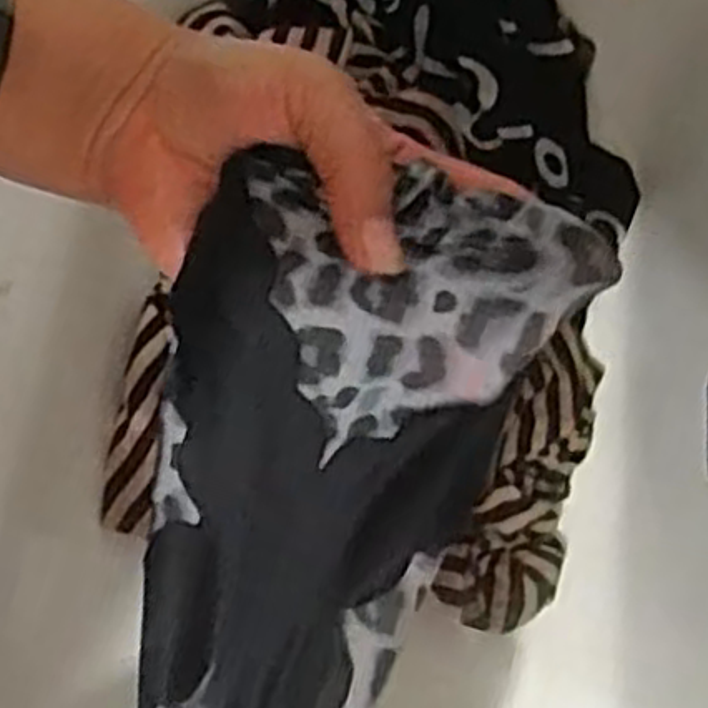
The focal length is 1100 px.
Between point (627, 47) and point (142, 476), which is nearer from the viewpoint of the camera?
point (142, 476)

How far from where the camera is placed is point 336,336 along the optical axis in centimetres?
29.7

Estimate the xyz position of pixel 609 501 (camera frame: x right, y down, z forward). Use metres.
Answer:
(0.140, 0.081, 0.608)

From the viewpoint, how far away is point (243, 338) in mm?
304

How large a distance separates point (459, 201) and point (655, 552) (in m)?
0.365

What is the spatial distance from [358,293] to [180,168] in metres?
0.067

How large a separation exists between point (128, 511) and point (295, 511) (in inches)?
9.33

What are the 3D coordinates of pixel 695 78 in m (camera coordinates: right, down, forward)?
(0.188, -0.152, 0.603)

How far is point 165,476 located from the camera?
310 millimetres

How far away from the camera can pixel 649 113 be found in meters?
0.623

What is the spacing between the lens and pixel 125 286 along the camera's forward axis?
54.8 centimetres

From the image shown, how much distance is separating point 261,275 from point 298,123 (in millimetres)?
43

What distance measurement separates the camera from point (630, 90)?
62.5 centimetres

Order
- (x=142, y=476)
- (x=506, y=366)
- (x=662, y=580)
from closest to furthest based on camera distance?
(x=506, y=366) < (x=142, y=476) < (x=662, y=580)

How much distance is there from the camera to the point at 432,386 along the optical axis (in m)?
0.291

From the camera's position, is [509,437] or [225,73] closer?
[225,73]

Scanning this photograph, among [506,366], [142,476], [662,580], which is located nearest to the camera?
[506,366]

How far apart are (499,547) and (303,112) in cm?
31.8

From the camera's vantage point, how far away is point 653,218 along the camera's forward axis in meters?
0.628

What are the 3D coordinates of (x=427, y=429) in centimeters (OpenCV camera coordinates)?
(2.0, 2.0, 29.9)

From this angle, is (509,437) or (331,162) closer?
(331,162)

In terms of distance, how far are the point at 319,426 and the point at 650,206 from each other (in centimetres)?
38.6

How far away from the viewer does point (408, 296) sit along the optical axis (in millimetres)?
295
